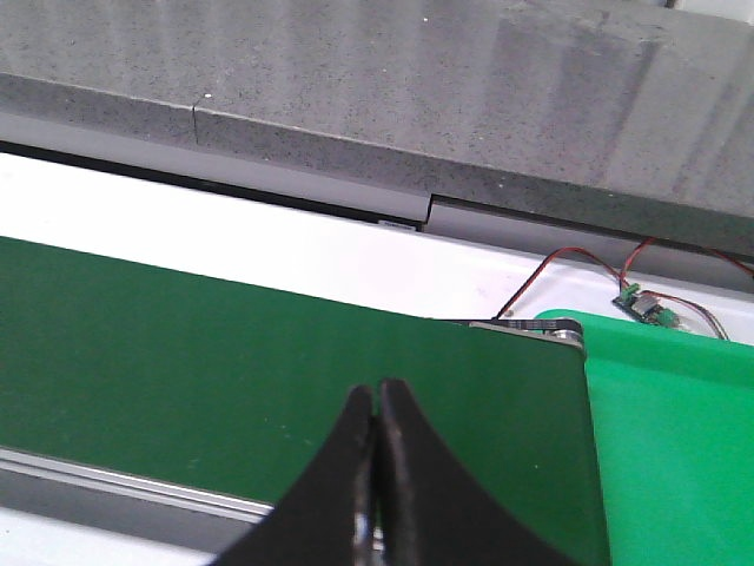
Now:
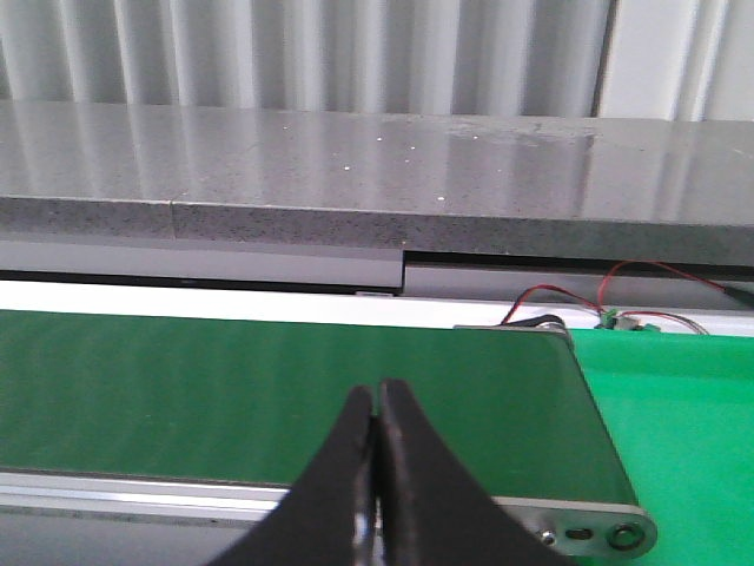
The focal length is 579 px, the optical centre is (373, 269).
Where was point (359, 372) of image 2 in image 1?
[372, 373]
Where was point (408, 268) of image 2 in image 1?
[435, 205]
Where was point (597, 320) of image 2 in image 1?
[617, 291]
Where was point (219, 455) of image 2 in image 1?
[233, 465]
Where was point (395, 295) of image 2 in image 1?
[418, 229]
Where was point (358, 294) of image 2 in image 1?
[381, 223]
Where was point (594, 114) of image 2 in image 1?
[670, 5]
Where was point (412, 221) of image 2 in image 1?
[447, 166]
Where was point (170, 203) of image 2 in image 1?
[192, 109]
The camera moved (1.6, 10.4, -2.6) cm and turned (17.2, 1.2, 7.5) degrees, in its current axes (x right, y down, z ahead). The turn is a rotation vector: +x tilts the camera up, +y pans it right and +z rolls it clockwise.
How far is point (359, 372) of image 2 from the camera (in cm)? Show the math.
Same point in image 1: (372, 373)
Lens distortion: small
Without the rotation = (372, 373) rotated by (-17.2, -1.2, -7.5) degrees = (386, 568)
Shift in y = 568 - 372 = 196 px
Pixels from centre = 568 - 269 = 299 px
Depth = (focal length · move down - pixels from centre · move ahead) / shift = (579 · 10.4 - 299 · (-2.6)) / 196 = (6021.6 - (-777.4)) / 196 = 6799 / 196 = 34.7 cm
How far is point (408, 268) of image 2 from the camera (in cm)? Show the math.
Same point in image 1: (435, 205)
Lens distortion: small
Without the rotation = (435, 205) rotated by (-17.2, -1.2, -7.5) degrees = (426, 373)
Shift in y = 373 - 268 = 105 px
Pixels from centre = 373 - 269 = 104 px
Depth = (focal length · move down - pixels from centre · move ahead) / shift = (579 · 10.4 - 104 · (-2.6)) / 105 = (6021.6 - (-270.4)) / 105 = 6292 / 105 = 59.9 cm
